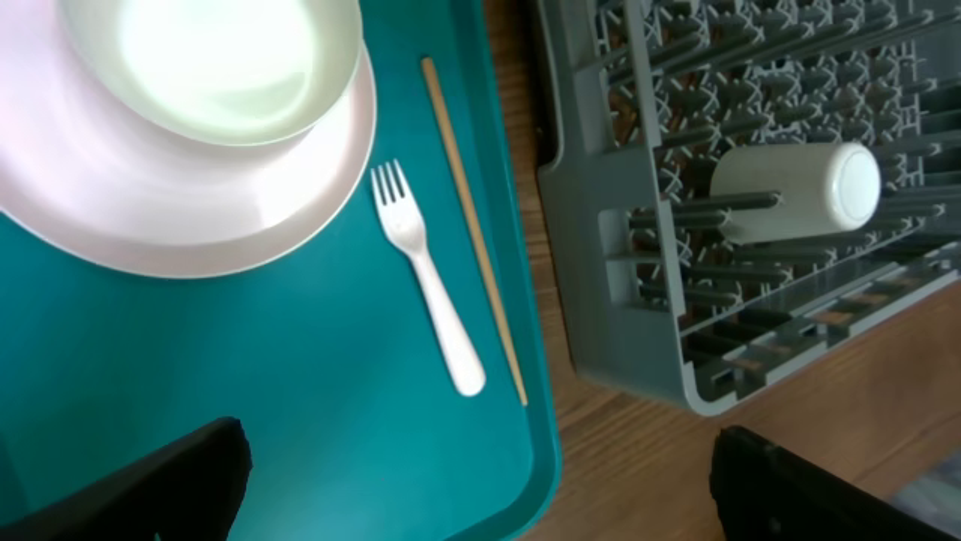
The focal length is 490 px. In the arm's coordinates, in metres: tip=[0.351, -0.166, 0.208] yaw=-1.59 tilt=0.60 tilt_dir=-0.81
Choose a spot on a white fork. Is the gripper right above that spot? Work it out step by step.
White fork: pixel (401, 220)
Where the gripper would land: (321, 313)
Offset right in the picture ≈ 0.046 m
Offset up in the picture ≈ 0.056 m
Picture right, in the arm's axes = (cos(yaw), sin(yaw)) = (cos(-1.59), sin(-1.59)) = (-0.019, -1.000)
Picture up, in the arm's axes = (-sin(yaw), cos(yaw)) = (1.000, -0.019)
Move = offset right × picture right + offset up × picture up = 0.046 × (-0.019, -1.000) + 0.056 × (1.000, -0.019) = (0.055, -0.047) m
New position = tip + move = (0.351, -0.166) + (0.055, -0.047) = (0.406, -0.213) m
Distance to move = √(0.055² + (-0.047)²) = 0.072 m
Lined up (within 0.02 m)? 0.072 ≥ 0.02, so no
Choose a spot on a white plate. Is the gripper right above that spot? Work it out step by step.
White plate: pixel (161, 205)
Where the gripper would land: (321, 313)
Offset right in the picture ≈ -0.079 m
Offset up in the picture ≈ 0.059 m
Picture right, in the arm's axes = (cos(yaw), sin(yaw)) = (cos(-1.59), sin(-1.59)) = (-0.019, -1.000)
Picture up, in the arm's axes = (-sin(yaw), cos(yaw)) = (1.000, -0.019)
Move = offset right × picture right + offset up × picture up = -0.079 × (-0.019, -1.000) + 0.059 × (1.000, -0.019) = (0.061, 0.078) m
New position = tip + move = (0.351, -0.166) + (0.061, 0.078) = (0.412, -0.088) m
Distance to move = √(0.061² + 0.078²) = 0.099 m
Lined up (within 0.02 m)? 0.099 ≥ 0.02, so no
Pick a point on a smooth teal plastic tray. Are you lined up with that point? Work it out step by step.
Smooth teal plastic tray: pixel (289, 346)
Where the gripper would land: (321, 313)
Offset right in the picture ≈ -0.019 m
Offset up in the picture ≈ -0.018 m
Picture right, in the arm's axes = (cos(yaw), sin(yaw)) = (cos(-1.59), sin(-1.59)) = (-0.019, -1.000)
Picture up, in the arm's axes = (-sin(yaw), cos(yaw)) = (1.000, -0.019)
Move = offset right × picture right + offset up × picture up = -0.019 × (-0.019, -1.000) + (-0.018) × (1.000, -0.019) = (-0.018, 0.019) m
New position = tip + move = (0.351, -0.166) + (-0.018, 0.019) = (0.333, -0.147) m
Distance to move = √((-0.018)² + 0.019²) = 0.026 m
Lined up (within 0.02 m)? 0.026 ≥ 0.02, so no
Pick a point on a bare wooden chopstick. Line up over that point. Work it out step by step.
Bare wooden chopstick: pixel (431, 77)
Where the gripper would land: (321, 313)
Offset right in the picture ≈ 0.065 m
Offset up in the picture ≈ 0.144 m
Picture right, in the arm's axes = (cos(yaw), sin(yaw)) = (cos(-1.59), sin(-1.59)) = (-0.019, -1.000)
Picture up, in the arm's axes = (-sin(yaw), cos(yaw)) = (1.000, -0.019)
Move = offset right × picture right + offset up × picture up = 0.065 × (-0.019, -1.000) + 0.144 × (1.000, -0.019) = (0.143, -0.068) m
New position = tip + move = (0.351, -0.166) + (0.143, -0.068) = (0.494, -0.234) m
Distance to move = √(0.143² + (-0.068)²) = 0.158 m
Lined up before the move (within 0.02 m)? 0.158 ≥ 0.02, so no
